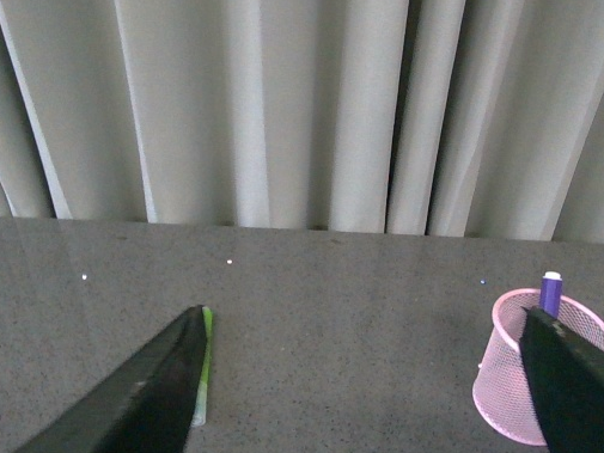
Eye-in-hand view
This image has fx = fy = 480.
The additional distance from the camera to the spot at (x=535, y=225), beyond the spot at (x=428, y=287), is 9.1cm.
The spot at (x=425, y=228) appears at a camera distance of 67.7cm.
Measured from the camera, the closer of the spot at (x=214, y=391) and the spot at (x=17, y=110) is the spot at (x=214, y=391).
By my estimate, the spot at (x=42, y=154) is 61.1cm from the camera.
Looking through the camera, the spot at (x=319, y=96) is about 59.2cm away.
